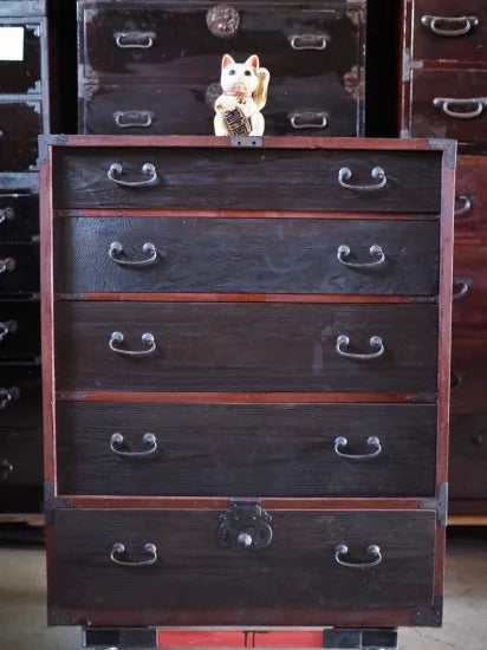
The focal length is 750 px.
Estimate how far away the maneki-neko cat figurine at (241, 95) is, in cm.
146.3
